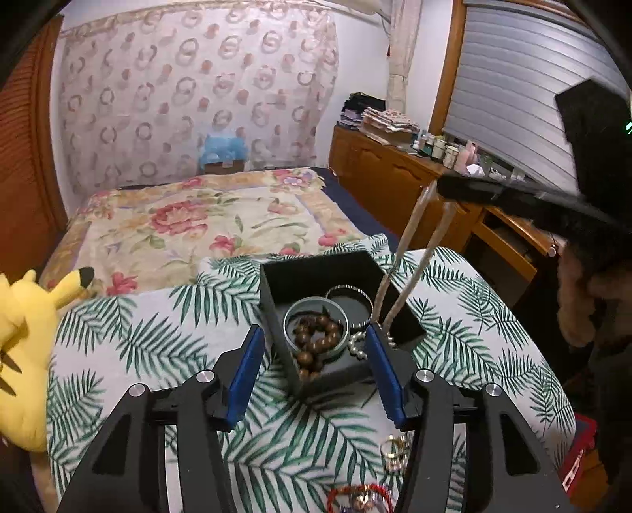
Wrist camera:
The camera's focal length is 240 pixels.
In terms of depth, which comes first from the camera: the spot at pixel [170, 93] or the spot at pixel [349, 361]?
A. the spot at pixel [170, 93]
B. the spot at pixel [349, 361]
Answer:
B.
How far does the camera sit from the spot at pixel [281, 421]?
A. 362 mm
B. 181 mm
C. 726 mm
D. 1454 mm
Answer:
B.
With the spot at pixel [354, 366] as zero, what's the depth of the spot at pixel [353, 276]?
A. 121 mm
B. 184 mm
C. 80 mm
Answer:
A.
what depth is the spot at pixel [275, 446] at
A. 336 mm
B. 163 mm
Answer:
B.
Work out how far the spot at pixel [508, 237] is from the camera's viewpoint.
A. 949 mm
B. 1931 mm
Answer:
A.
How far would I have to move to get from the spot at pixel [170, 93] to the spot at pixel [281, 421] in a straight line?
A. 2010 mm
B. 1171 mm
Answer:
A.
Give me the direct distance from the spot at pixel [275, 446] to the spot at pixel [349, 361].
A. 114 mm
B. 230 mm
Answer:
A.
